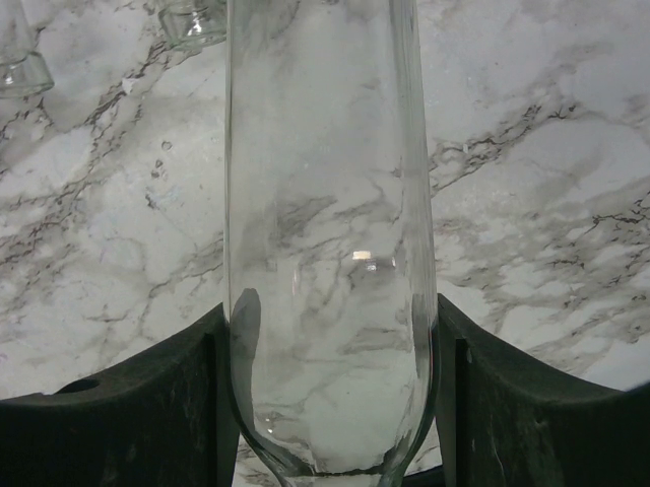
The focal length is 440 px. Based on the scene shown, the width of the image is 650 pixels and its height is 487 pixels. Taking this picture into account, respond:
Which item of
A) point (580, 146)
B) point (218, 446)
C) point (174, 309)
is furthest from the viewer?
point (174, 309)

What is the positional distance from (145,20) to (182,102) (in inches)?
1.75

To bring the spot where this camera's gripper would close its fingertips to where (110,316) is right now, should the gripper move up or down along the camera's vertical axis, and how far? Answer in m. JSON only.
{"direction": "down", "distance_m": 0.028}

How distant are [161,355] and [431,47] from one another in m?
0.205

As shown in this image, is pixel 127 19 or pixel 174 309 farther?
pixel 174 309

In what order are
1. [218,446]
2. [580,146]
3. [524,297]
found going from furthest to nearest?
[524,297] → [580,146] → [218,446]

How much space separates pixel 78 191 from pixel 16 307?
9.7cm

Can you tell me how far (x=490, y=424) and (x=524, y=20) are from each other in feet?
0.722

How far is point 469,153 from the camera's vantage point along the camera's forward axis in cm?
24.1

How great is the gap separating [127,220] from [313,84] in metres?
0.164

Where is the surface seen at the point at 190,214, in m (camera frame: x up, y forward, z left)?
(0.017, 0.271, 0.080)

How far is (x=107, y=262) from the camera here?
286mm

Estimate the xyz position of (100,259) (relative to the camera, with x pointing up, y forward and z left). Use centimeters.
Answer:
(-1.0, 28.6, 14.0)

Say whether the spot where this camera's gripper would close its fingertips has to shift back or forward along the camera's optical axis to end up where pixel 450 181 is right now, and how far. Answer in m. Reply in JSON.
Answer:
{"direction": "forward", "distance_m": 0.098}

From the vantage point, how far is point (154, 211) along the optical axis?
272 mm

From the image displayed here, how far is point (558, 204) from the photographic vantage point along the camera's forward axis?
0.244 meters

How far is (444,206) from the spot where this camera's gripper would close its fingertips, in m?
0.128

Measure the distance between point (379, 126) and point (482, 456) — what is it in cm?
12.9

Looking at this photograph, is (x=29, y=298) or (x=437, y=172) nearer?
(x=437, y=172)

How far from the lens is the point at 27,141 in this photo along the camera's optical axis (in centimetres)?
26.8

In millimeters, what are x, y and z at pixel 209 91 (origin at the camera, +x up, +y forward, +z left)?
(83, 247, 63)

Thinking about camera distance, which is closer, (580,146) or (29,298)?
(580,146)

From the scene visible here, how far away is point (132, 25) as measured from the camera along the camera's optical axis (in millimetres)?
241

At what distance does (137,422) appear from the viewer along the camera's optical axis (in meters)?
0.067

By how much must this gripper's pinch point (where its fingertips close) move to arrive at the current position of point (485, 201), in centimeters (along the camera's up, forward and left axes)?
(4.4, 9.9, -8.7)

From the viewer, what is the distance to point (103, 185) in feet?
0.888

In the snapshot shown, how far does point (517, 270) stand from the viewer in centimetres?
25.9
